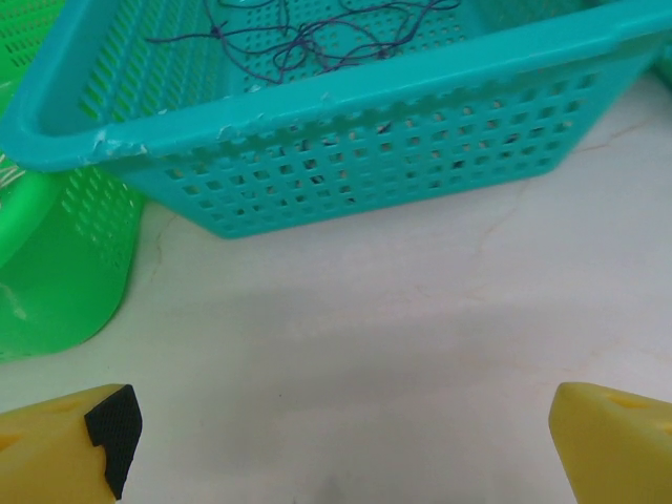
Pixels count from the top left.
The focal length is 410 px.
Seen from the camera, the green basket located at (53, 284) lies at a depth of 17.3cm.
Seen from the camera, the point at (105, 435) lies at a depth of 8.3cm.
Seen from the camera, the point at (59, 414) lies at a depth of 7.7cm.
